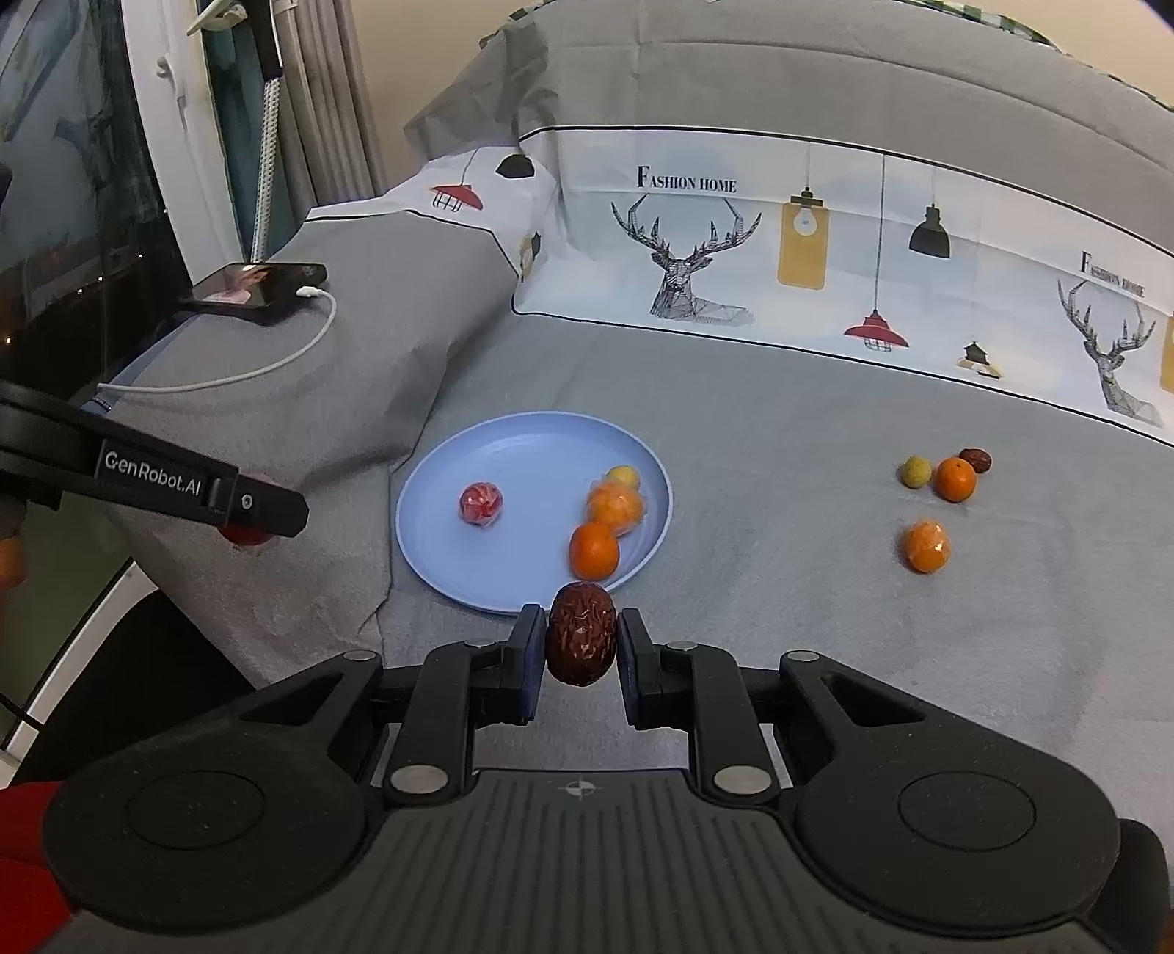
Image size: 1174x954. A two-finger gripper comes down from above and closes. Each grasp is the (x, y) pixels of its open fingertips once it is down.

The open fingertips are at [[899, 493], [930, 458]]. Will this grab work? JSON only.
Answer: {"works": true}

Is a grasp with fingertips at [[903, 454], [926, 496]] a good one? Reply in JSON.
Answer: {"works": true}

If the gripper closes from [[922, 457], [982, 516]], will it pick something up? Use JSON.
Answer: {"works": true}

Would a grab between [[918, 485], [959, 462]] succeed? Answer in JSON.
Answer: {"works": false, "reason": "slips"}

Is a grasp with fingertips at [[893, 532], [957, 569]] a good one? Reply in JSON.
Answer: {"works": true}

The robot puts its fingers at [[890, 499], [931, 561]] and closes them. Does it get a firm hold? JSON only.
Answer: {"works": false, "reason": "finger_hits_object"}

